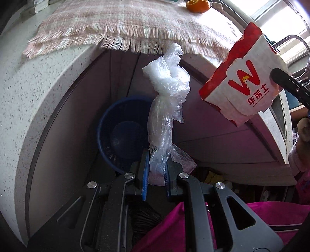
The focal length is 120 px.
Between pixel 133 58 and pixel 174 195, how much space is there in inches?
11.50

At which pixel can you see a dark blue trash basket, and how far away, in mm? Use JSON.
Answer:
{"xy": [120, 133], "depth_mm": 510}

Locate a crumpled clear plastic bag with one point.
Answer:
(165,100)

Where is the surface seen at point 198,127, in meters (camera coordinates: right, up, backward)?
(0.162, -0.016, -0.436)

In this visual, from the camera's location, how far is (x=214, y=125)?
1.219ft

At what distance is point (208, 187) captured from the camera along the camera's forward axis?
0.07 m

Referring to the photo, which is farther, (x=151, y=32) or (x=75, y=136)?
(x=75, y=136)

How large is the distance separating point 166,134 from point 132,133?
42.7 cm

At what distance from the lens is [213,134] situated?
1.405ft

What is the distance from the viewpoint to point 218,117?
32.8cm

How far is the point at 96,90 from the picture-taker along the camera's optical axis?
249 millimetres

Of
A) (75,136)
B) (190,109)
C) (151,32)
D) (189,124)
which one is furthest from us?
(189,124)

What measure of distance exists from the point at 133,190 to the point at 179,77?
0.12 meters

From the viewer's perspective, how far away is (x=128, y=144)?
1.672 ft

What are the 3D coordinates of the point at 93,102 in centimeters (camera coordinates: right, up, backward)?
(-15.5, 5.2, -26.5)

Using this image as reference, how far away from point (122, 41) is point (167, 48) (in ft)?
0.23

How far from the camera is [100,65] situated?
19.2 centimetres

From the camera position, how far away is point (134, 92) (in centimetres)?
41.4

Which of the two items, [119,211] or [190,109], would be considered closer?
[119,211]
